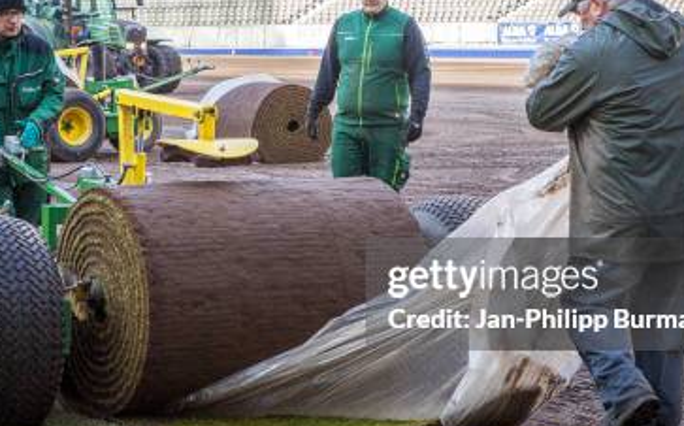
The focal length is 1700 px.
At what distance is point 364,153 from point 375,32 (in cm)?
67

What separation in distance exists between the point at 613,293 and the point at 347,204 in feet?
5.45

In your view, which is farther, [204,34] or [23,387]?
[204,34]

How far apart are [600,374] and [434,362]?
0.89m

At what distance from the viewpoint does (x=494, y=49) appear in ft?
149

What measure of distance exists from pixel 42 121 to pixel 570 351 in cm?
294

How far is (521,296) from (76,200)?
217cm

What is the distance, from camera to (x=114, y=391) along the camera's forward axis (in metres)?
6.66

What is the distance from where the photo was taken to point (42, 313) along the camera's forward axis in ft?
20.5

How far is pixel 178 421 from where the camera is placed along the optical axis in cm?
669

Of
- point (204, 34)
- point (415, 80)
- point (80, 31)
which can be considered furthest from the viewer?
point (204, 34)

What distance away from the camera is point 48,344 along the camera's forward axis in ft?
20.5

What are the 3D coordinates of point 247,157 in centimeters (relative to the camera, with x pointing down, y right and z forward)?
(-23, -40, 719)

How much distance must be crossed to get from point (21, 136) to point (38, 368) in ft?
5.80

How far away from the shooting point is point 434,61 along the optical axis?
45116mm

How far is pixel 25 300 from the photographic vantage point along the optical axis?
6242mm

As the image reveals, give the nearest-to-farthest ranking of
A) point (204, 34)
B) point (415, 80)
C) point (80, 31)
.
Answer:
point (415, 80), point (80, 31), point (204, 34)

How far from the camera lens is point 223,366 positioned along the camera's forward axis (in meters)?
6.60

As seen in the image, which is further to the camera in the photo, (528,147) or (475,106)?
(475,106)

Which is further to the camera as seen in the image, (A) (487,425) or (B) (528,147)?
(B) (528,147)

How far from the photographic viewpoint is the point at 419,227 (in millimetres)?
7116

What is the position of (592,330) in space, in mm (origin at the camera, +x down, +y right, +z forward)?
(385, 818, 5629)

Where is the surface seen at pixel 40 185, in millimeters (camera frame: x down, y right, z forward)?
(-125, -1391, 7814)
